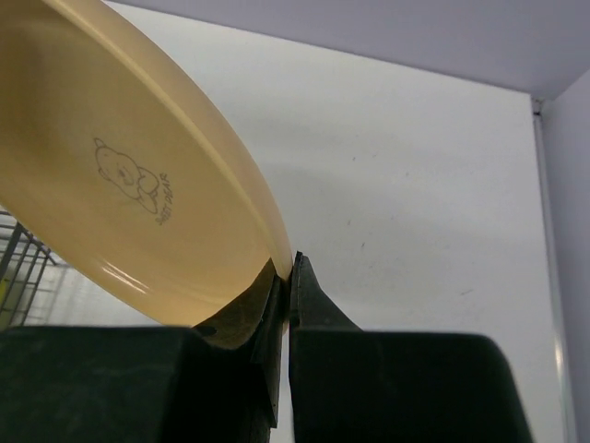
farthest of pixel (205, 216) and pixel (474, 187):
Pixel (474, 187)
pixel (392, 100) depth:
57.3 cm
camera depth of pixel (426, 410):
3.0 cm
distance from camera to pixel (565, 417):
43.8 cm
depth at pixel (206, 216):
16.6 cm
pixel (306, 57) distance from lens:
58.1 cm
